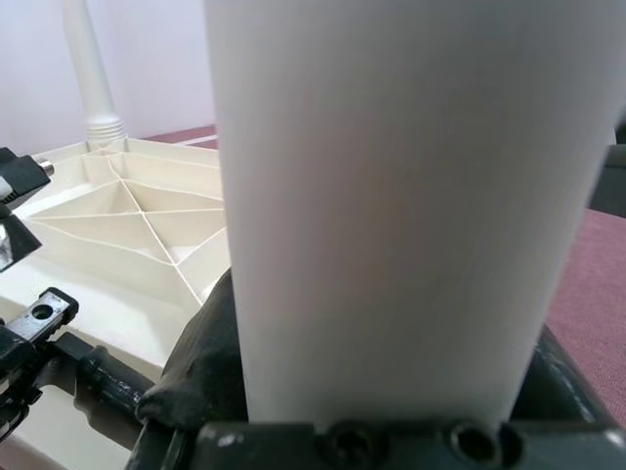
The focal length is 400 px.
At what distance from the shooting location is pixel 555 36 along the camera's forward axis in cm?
4.5

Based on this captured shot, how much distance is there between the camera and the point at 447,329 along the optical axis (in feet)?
0.197

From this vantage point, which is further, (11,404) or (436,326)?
(11,404)

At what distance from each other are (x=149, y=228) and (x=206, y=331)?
26.9 centimetres

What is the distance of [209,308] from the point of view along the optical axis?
0.248ft

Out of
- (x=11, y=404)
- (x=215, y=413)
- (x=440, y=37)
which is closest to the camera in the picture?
(x=440, y=37)

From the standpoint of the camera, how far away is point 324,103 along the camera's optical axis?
50 millimetres

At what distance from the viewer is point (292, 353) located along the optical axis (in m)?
0.066

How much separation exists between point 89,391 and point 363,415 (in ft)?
0.339

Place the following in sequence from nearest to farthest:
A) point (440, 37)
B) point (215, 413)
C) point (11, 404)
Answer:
point (440, 37) < point (215, 413) < point (11, 404)

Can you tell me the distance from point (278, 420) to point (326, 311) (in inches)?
0.98

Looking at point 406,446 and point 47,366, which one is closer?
point 406,446

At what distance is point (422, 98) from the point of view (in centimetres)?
4.7

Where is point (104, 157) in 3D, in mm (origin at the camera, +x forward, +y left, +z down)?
(455, 243, -84)

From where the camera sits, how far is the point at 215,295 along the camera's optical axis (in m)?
0.079

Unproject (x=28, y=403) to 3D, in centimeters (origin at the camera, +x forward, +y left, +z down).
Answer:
(12.6, 9.1, 5.5)

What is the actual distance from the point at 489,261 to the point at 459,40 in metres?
0.029

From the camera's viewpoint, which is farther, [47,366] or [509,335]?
[47,366]

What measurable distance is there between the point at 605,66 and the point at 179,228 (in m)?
0.313

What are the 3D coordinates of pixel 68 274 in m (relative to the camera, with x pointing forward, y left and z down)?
(0.269, 0.168, 0.030)

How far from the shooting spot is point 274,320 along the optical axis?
0.214ft

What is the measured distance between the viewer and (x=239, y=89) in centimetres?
5.4
